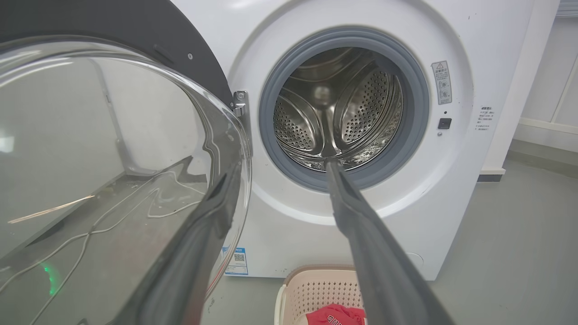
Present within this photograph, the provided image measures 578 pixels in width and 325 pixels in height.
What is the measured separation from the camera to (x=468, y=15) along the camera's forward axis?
0.350m

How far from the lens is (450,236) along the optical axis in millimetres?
542

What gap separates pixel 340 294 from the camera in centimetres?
55.4

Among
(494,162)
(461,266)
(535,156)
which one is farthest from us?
(535,156)

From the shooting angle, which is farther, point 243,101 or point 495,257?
point 495,257

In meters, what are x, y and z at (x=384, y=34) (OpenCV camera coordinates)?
(0.172, -0.216, 0.388)

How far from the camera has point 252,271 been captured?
63.0 centimetres

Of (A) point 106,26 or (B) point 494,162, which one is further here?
(B) point 494,162

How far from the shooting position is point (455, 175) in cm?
47.0

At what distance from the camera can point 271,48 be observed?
16.15 inches

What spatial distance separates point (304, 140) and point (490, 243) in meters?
0.765

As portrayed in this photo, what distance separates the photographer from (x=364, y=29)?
38.5 centimetres

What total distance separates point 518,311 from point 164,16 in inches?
39.46

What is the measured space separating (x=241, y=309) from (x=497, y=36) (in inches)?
32.08

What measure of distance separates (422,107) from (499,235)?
74.3 centimetres

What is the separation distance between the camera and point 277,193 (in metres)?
0.535

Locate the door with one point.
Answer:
(113,149)

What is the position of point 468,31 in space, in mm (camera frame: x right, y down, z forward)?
(306, -212, 360)
